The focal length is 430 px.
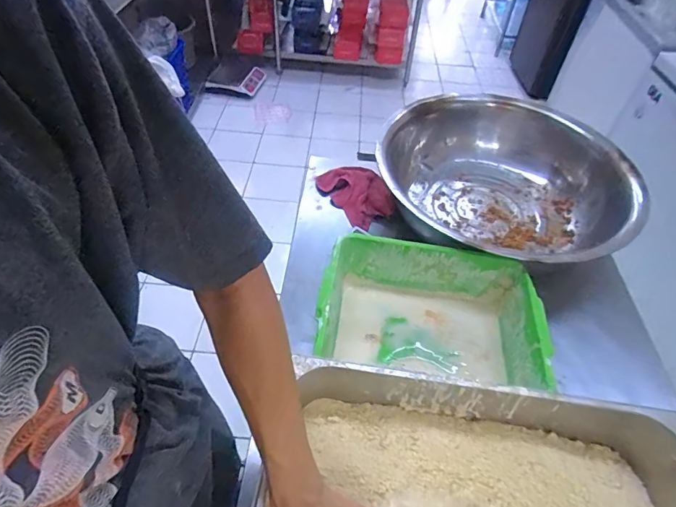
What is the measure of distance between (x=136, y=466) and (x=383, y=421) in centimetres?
34.1

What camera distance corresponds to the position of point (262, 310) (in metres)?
0.422

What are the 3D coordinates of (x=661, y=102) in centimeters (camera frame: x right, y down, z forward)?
(136.7, -63.6, 180.4)

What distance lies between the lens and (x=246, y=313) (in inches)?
16.13

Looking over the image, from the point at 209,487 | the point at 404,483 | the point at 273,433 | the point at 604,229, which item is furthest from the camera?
the point at 604,229

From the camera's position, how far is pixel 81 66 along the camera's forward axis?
0.212 metres

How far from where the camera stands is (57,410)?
276 mm

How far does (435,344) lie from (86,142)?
2.196ft

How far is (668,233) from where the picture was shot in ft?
5.564

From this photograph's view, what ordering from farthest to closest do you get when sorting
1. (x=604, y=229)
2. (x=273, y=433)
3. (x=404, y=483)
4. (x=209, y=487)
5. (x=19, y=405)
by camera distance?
(x=604, y=229) > (x=404, y=483) > (x=209, y=487) > (x=273, y=433) > (x=19, y=405)

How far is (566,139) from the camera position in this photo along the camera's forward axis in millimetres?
1064

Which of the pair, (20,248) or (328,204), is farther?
(328,204)

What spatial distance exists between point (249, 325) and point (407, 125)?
2.775 ft

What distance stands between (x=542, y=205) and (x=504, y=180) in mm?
120

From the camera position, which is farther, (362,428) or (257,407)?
(362,428)

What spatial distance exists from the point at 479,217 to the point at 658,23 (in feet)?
6.541

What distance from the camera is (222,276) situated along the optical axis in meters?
0.374

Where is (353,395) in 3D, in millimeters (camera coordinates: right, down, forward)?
(23, 209, 629)

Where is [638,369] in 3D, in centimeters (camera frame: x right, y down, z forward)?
(51.7, 20.0, 73.9)

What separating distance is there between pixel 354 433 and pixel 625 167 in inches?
32.80

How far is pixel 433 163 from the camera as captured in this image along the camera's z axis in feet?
3.777

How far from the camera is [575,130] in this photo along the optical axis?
105.9cm

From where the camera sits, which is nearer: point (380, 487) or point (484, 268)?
point (380, 487)
